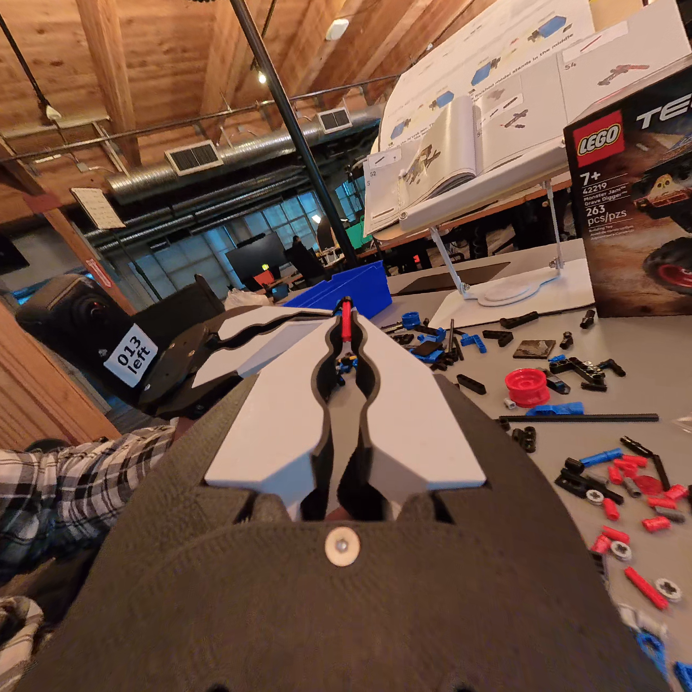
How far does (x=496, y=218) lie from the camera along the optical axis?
68.99 inches

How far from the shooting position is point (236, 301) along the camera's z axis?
1.01 metres

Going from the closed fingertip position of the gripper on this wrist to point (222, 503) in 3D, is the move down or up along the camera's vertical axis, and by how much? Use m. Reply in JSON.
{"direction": "down", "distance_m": 0.047}

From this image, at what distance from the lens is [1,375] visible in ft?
1.70

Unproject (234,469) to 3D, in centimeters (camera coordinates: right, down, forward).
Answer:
(-2.5, 2.8, 6.6)

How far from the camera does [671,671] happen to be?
0.11 metres

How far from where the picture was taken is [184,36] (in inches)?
123.29

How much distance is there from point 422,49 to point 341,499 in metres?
6.92

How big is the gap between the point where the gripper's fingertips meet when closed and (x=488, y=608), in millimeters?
124

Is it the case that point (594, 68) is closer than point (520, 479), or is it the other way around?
point (520, 479)

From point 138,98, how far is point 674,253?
17.617 ft

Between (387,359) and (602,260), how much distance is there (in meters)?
0.31

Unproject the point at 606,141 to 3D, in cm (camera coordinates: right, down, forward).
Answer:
(20.6, -16.2, 23.0)

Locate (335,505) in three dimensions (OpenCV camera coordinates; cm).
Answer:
(-0.9, 13.6, 24.9)

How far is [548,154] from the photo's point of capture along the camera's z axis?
0.31m

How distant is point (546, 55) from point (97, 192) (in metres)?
3.11

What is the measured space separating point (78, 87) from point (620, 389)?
16.651 feet

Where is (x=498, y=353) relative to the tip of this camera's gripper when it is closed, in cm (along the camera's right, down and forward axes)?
(17.7, 2.3, 18.5)

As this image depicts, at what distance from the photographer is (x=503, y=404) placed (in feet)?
0.87

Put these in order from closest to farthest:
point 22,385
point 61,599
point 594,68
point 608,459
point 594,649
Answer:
point 594,649 → point 608,459 → point 594,68 → point 61,599 → point 22,385

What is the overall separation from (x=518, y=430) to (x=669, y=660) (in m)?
0.13

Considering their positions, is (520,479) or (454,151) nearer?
(520,479)

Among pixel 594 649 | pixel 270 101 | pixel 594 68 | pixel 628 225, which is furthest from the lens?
pixel 270 101

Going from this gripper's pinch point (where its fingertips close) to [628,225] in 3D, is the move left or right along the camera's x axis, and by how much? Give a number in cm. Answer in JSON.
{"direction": "right", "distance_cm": 24.3}

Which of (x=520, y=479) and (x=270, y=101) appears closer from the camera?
(x=520, y=479)

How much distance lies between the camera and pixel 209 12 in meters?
3.01

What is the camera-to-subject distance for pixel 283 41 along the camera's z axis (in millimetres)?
3891
